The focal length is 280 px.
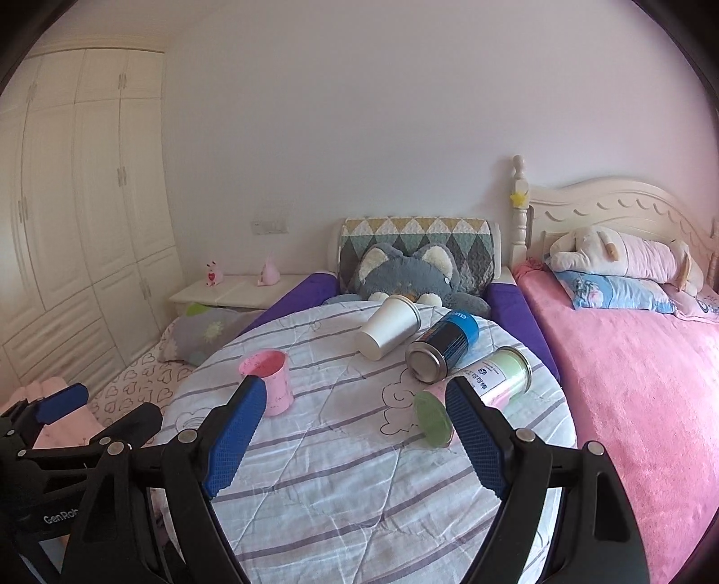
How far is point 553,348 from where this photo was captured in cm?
62.9

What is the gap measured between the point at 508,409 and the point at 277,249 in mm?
1489

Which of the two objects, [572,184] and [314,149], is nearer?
[572,184]

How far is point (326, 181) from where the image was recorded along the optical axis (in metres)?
1.292

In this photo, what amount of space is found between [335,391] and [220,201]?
5.394 ft

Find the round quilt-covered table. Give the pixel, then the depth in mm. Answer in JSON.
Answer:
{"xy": [359, 484], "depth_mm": 225}

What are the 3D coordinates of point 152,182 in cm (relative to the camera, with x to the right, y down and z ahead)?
(-149.8, -92.8, 148.9)

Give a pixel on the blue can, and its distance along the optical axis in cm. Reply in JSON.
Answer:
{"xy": [442, 343], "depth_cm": 33.4}

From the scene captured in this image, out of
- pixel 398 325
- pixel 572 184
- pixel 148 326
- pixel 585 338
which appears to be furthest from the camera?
pixel 148 326

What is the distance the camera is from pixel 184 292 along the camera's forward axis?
61.10 inches

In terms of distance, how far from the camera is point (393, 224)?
118.1cm

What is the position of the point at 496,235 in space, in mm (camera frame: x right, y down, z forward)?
(600, -306, 1038)

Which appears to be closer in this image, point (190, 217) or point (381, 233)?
point (381, 233)

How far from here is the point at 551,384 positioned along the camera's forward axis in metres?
0.301

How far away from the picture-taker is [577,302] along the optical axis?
742 millimetres

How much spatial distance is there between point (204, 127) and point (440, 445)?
79.34 inches

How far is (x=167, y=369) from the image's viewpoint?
111.2cm

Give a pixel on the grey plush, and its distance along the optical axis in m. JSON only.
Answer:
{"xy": [404, 274], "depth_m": 1.010}

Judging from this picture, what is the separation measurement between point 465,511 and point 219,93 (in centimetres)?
207.4

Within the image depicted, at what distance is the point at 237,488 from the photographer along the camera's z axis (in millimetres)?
218
